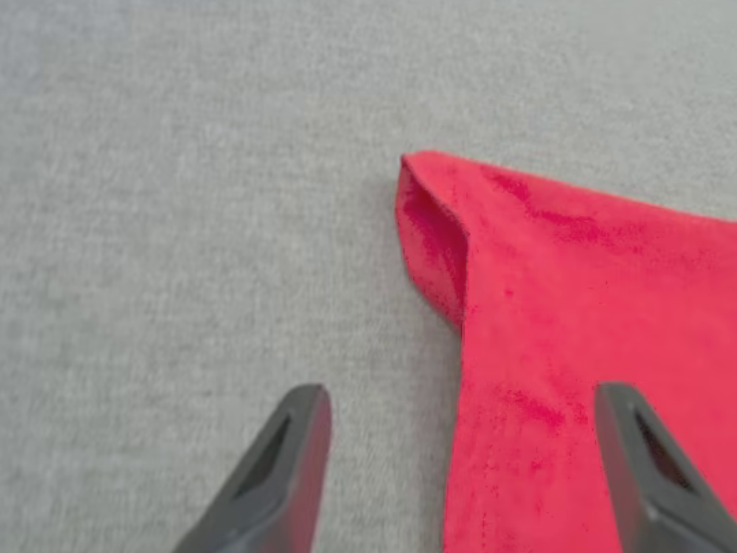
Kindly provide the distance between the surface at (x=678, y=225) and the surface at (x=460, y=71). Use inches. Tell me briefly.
Straight line: 4.1in.

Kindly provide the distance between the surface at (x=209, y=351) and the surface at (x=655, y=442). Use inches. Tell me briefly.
Straight line: 5.0in.

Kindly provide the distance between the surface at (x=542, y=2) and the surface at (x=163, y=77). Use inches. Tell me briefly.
Straight line: 7.3in.

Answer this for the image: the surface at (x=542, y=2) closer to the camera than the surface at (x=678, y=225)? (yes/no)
No

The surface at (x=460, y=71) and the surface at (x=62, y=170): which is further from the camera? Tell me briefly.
The surface at (x=460, y=71) is further away.

